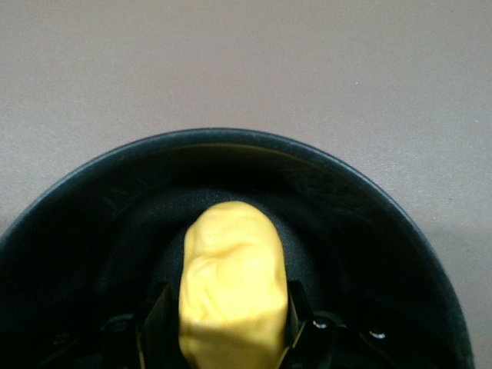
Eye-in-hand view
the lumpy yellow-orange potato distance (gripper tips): 40 mm.
